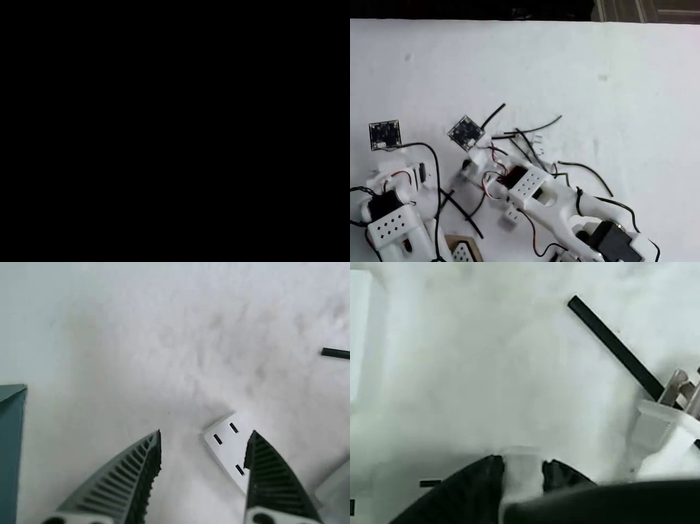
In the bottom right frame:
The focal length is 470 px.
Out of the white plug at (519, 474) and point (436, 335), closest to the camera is the white plug at (519, 474).
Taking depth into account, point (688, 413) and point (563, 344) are 52mm apart.
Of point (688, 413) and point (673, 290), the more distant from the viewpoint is point (673, 290).
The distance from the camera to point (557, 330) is 177mm.
